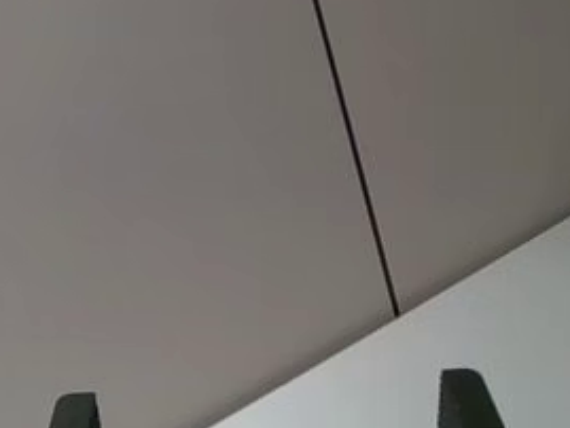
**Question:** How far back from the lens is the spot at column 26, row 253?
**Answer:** 19.0 inches

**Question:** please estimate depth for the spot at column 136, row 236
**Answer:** 20.3 inches

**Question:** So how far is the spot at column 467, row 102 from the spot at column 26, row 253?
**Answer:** 13.2 inches

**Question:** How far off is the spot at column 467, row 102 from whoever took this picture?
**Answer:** 24.6 inches

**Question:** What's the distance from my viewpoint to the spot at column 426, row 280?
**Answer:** 25.5 inches

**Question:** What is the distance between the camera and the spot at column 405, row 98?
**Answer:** 23.5 inches

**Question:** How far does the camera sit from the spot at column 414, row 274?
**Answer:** 25.1 inches

